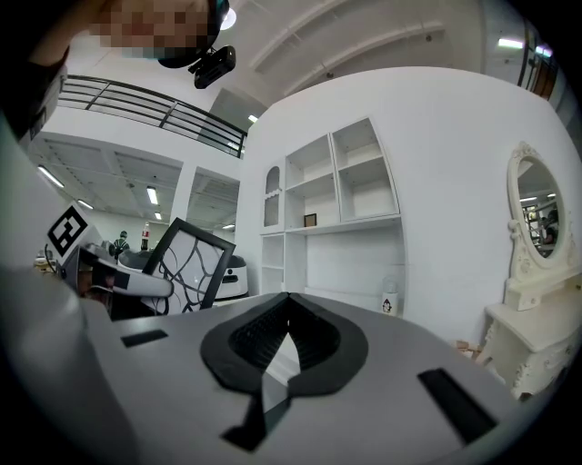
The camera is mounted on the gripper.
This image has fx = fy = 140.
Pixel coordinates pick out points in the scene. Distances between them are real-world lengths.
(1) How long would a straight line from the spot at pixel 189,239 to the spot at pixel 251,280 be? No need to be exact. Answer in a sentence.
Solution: The direct distance between the spot at pixel 189,239 and the spot at pixel 251,280 works out to 155 centimetres.
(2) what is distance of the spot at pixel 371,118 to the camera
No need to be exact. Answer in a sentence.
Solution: The spot at pixel 371,118 lies at roughly 60 centimetres from the camera.
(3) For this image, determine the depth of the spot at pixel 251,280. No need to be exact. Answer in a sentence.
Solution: The spot at pixel 251,280 has a depth from the camera of 157 centimetres.
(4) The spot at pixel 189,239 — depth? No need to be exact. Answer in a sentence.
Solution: Seen from the camera, the spot at pixel 189,239 lies at a depth of 19 centimetres.
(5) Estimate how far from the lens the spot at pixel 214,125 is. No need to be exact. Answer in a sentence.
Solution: The depth of the spot at pixel 214,125 is 214 centimetres.
